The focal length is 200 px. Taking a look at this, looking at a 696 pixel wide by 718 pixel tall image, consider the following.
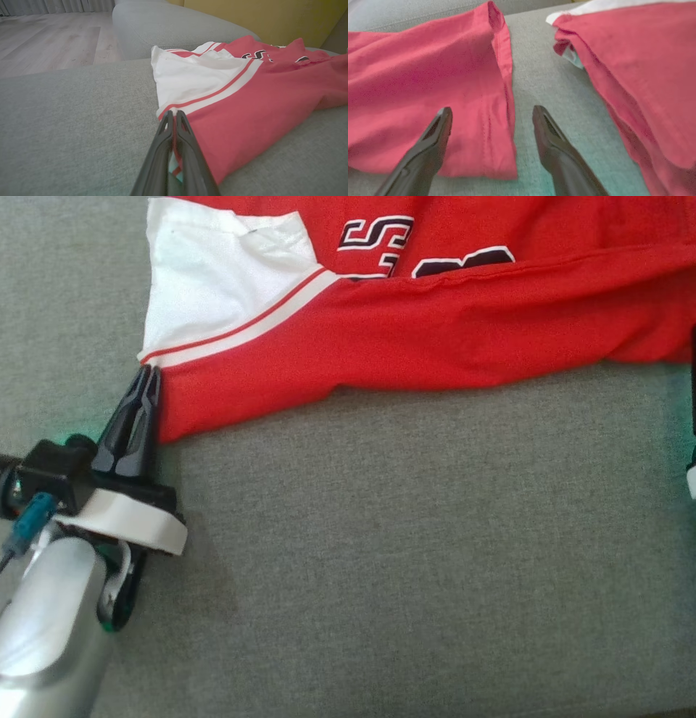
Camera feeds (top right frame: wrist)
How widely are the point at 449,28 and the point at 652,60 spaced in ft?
0.592

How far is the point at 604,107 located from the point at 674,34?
0.057 meters

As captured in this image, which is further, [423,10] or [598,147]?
[423,10]

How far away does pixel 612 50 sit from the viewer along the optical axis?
0.122m

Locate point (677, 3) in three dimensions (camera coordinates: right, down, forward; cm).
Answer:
(11.6, -7.1, 16.4)

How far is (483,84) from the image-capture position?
14.9 cm

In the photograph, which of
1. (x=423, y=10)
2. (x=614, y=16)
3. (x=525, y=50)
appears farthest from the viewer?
(x=423, y=10)

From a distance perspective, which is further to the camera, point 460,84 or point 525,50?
point 525,50

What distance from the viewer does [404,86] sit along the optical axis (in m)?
0.137

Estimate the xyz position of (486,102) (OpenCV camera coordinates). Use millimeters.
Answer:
(-26, 3, 140)

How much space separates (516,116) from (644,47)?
85 mm

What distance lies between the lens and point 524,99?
15.0cm

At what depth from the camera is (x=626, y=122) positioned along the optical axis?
110 mm

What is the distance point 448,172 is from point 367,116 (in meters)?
0.078

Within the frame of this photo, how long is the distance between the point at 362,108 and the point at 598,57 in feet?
0.532

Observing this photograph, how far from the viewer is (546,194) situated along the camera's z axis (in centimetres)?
10.5

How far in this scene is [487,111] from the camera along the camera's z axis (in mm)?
134

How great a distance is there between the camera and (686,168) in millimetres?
91

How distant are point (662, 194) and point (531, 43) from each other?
15.4 centimetres

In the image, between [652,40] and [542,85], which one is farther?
[542,85]

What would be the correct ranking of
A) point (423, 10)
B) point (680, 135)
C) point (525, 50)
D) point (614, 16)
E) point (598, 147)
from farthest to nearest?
point (423, 10) > point (525, 50) > point (614, 16) > point (598, 147) > point (680, 135)

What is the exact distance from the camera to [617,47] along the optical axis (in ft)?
0.402

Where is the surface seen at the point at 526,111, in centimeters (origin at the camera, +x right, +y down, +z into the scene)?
(0.3, 0.9, 14.2)
